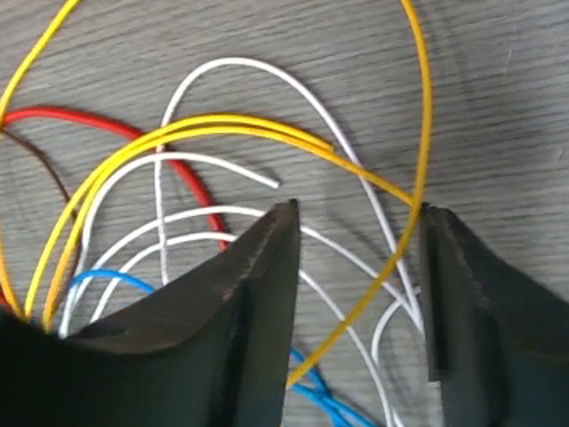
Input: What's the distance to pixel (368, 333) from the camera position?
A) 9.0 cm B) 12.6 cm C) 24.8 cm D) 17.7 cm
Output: D)
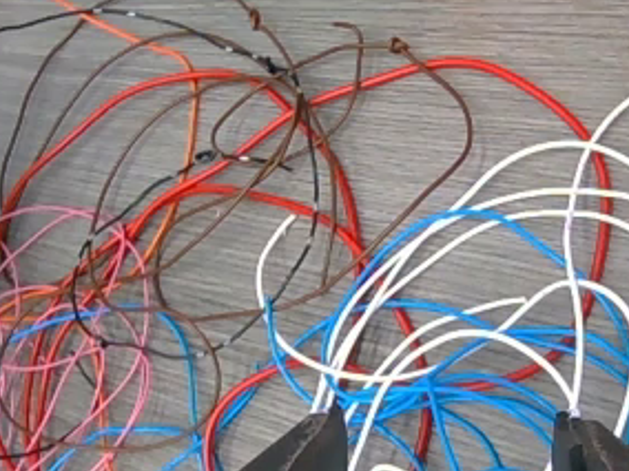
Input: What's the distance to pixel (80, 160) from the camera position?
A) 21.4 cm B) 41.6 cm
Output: B)
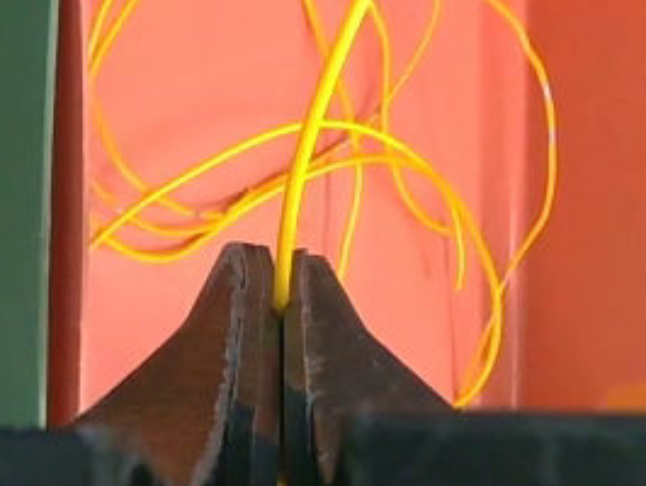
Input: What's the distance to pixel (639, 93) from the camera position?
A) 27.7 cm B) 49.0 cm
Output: A)
